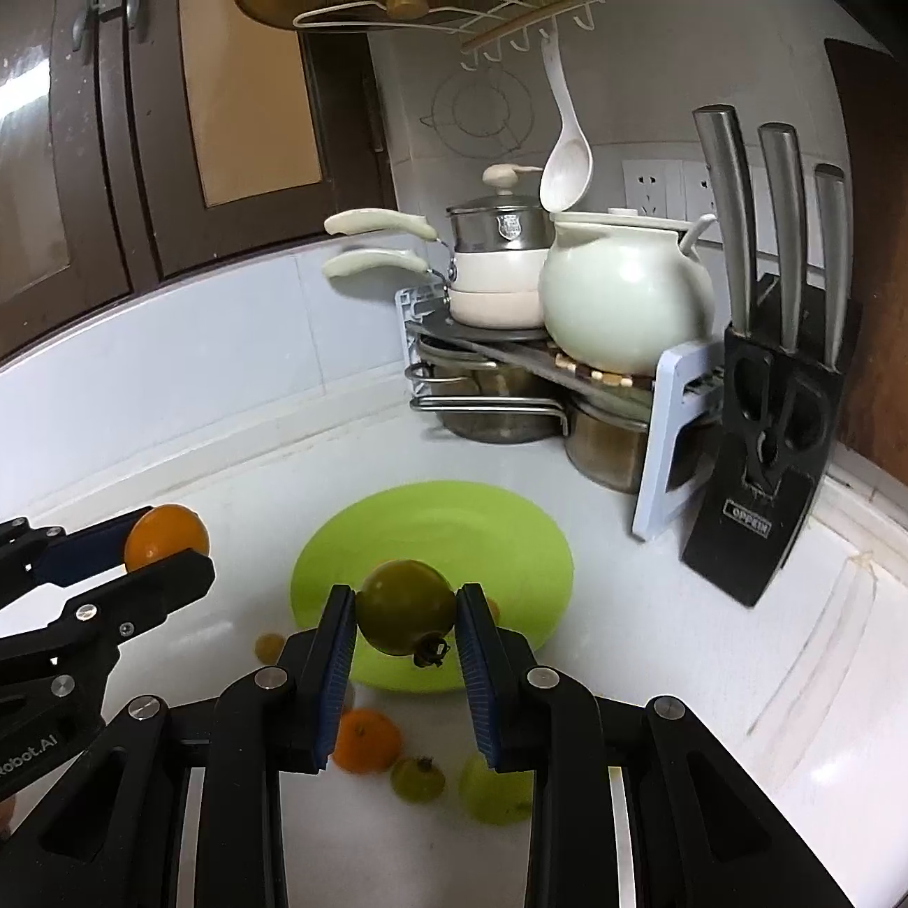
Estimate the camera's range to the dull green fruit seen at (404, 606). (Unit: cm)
11.0 cm.

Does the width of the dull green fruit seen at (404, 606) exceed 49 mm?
No.

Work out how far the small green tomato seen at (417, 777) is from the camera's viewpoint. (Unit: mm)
189 mm.

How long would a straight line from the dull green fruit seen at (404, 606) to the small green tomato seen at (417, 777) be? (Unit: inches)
5.8 in.

